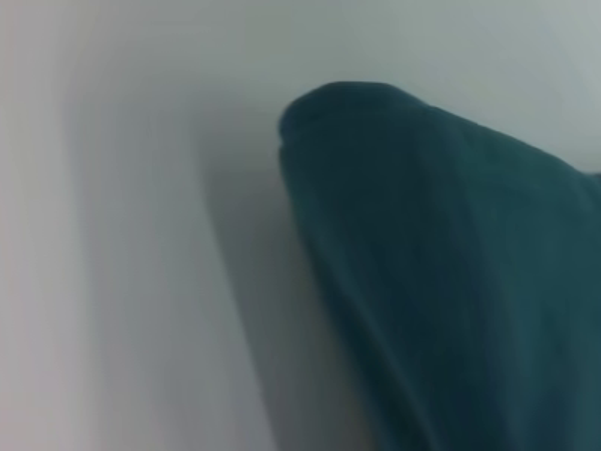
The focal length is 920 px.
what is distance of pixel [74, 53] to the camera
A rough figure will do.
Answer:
About 25 centimeters.
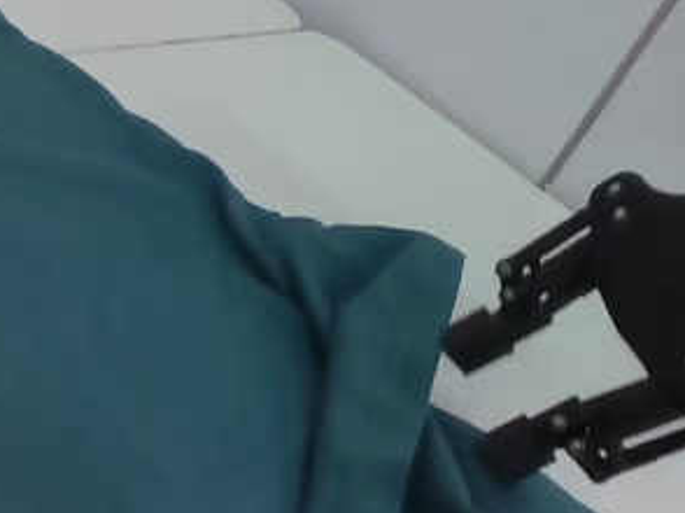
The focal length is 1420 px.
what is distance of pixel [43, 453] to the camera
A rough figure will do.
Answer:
About 42 centimeters.
